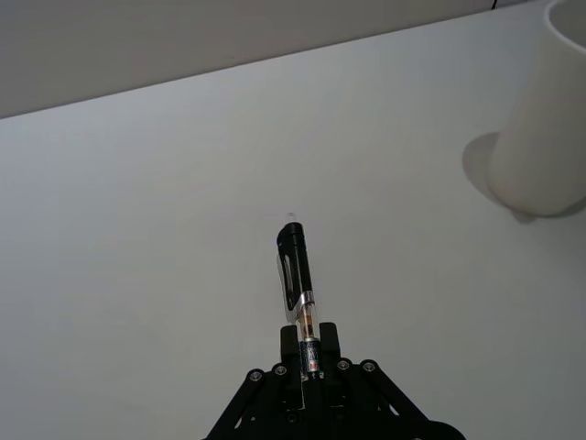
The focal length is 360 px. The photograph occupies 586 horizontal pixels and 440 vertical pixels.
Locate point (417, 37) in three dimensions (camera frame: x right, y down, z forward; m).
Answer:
(0.140, -0.201, 0.407)

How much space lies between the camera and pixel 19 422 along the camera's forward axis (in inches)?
6.64

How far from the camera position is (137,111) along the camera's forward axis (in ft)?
1.012

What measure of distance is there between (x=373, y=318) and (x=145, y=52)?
0.293m

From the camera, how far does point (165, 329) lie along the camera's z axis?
19.7 cm

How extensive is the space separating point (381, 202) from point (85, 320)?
0.198 meters

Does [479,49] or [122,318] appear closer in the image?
[122,318]

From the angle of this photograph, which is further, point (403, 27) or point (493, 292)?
point (403, 27)

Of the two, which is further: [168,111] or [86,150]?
[168,111]

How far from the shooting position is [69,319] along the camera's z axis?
0.199m

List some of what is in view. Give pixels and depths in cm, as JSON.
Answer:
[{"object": "pen holder", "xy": [545, 137], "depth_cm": 20.3}]

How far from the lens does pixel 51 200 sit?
246mm

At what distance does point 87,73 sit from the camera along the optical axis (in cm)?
31.0

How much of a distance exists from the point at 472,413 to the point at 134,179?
9.96 inches

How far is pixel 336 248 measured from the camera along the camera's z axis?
0.755 feet

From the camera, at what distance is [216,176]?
0.267 metres

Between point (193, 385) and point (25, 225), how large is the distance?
0.516ft

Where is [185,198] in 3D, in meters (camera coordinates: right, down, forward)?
(-0.077, -0.011, 0.253)
